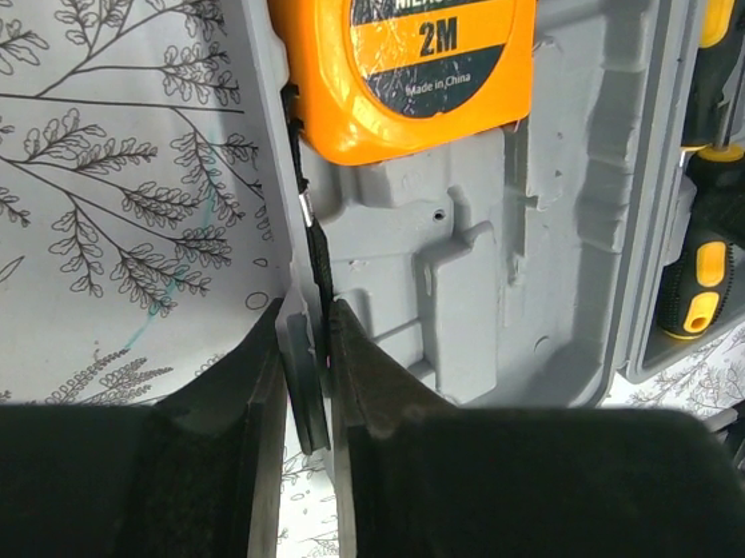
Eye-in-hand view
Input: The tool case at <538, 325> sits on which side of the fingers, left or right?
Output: right
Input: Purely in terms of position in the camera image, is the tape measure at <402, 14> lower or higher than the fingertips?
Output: higher
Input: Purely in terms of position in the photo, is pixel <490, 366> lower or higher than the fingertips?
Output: lower
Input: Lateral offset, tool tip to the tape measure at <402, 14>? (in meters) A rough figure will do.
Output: right by 0.02 meters
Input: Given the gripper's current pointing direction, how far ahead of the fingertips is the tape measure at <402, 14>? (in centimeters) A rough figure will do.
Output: 2 centimeters
